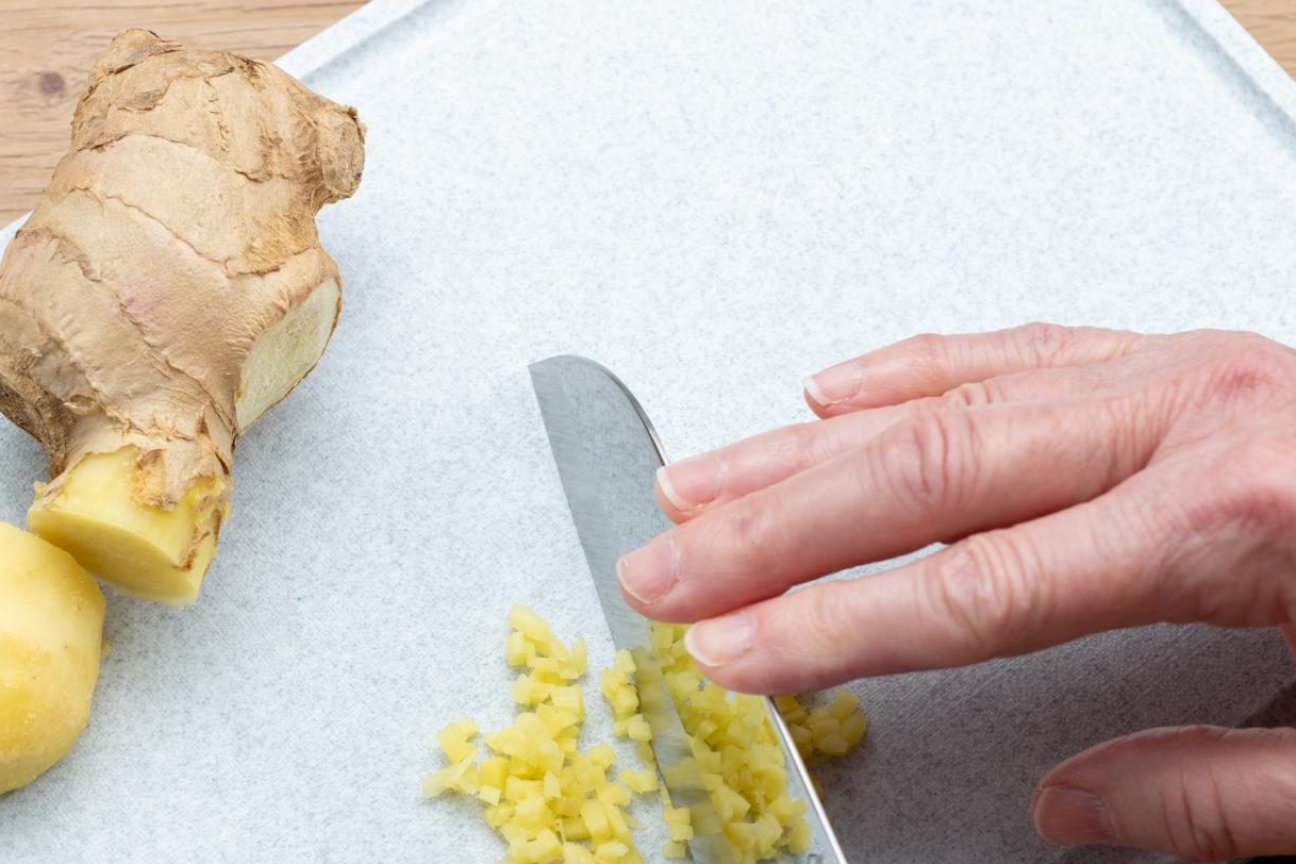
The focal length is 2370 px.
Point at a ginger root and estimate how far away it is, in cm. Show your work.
Position in the image: (163, 298)
Edges: (90, 570), (231, 55)
Apparent size = √((231 − 90)² + (570 − 55)²) = 534 px
Actual size ≈ 9.5 cm
Distance from the camera = focal length × actual size ÷ apparent size = 2370 × 9.5 ÷ 534 = 42.2 cm
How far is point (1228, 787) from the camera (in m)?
0.397
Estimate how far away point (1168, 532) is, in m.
0.382
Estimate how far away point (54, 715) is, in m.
0.417
